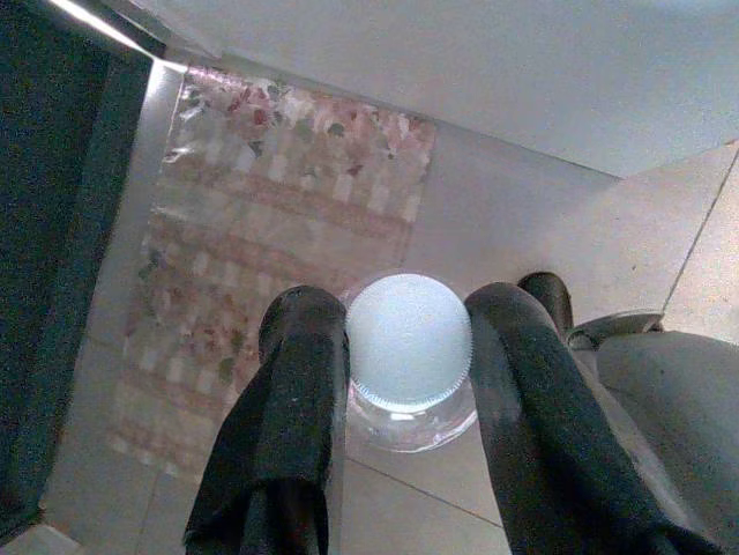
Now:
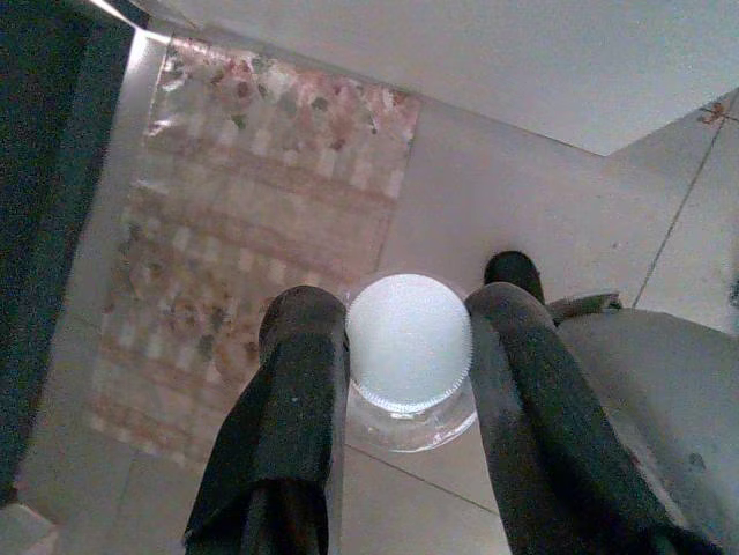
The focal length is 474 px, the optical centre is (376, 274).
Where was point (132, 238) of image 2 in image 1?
[152, 264]
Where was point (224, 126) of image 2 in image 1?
[241, 153]
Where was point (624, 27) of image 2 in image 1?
[648, 71]
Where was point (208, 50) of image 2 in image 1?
[224, 78]
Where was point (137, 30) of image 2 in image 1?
[155, 60]
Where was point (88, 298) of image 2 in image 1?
[109, 323]
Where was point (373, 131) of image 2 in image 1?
[389, 156]
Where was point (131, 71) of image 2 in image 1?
[149, 99]
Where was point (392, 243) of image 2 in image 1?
[409, 266]
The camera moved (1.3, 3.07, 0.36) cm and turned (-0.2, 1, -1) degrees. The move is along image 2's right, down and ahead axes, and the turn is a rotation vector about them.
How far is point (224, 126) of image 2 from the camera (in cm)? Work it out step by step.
In image 1: (241, 153)
Lens distortion: small
Without the rotation = (241, 153) rotated by (0.2, -1, 1) degrees = (234, 148)
Parallax in y = 148 - 126 = 22 px
Pixels from centre = 148 - 274 = -126 px
Depth = (focal length × move down - pixels from centre × move ahead) / parallax = (474 × 3.07 - (-126) × 0.36) / 22 = (1455.18 - (-45.36)) / 22 = 1500.54 / 22 = 68.2 cm
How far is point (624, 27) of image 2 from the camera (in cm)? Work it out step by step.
In image 1: (648, 71)
Lens distortion: small
Without the rotation = (648, 71) rotated by (0.2, -1, 1) degrees = (641, 76)
Parallax in y = 76 - 27 = 49 px
Pixels from centre = 76 - 274 = -198 px
Depth = (focal length × move down - pixels from centre × move ahead) / parallax = (474 × 3.07 - (-198) × 0.36) / 49 = (1455.18 - (-71.28)) / 49 = 1526.46 / 49 = 31.2 cm
